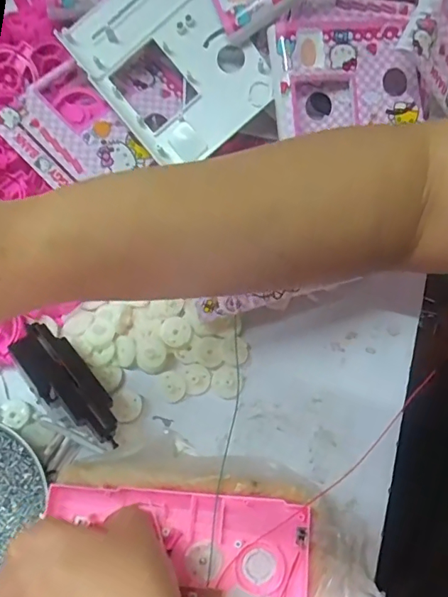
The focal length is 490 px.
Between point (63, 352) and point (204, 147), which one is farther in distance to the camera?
point (204, 147)

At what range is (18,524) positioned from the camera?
0.32 metres

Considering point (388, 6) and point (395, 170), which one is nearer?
point (395, 170)

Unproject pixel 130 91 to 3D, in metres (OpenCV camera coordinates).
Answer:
(-0.076, -0.166, 0.423)

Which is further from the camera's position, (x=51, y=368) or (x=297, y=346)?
(x=297, y=346)

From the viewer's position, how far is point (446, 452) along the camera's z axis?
1.212 feet

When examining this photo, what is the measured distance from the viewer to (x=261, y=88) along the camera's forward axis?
0.39 m

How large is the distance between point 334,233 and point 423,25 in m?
0.20

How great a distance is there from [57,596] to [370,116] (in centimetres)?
37.8

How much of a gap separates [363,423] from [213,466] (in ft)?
0.39

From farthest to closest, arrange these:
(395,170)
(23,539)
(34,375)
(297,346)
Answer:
1. (297,346)
2. (34,375)
3. (395,170)
4. (23,539)

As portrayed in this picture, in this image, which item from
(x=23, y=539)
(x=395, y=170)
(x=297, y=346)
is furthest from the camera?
(x=297, y=346)

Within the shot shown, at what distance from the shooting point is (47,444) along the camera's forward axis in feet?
1.10

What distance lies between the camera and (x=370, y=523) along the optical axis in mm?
317

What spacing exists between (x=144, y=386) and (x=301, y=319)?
13.2cm

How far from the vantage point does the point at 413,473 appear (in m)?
0.38

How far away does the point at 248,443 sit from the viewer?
0.34 metres

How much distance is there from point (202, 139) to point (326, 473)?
270mm

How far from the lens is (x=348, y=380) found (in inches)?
14.15

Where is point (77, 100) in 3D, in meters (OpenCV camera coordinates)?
(-0.120, -0.161, 0.429)

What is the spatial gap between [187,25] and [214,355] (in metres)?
0.25

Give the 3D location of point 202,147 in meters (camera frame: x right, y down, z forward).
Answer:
(-0.016, -0.116, 0.397)

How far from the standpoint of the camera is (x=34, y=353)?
33.2cm
